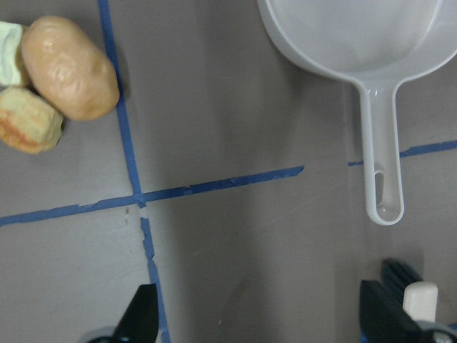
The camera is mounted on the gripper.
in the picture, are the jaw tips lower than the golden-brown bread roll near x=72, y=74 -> yes
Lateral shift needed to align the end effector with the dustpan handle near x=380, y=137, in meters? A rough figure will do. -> 0.12 m right
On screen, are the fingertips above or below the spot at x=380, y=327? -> above
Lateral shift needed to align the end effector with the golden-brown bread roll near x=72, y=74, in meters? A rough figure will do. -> 0.15 m left
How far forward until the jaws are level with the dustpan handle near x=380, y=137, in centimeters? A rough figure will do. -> 16 cm
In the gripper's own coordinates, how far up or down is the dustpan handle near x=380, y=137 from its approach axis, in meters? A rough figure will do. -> 0.07 m up
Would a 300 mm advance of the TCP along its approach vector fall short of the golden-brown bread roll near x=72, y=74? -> no
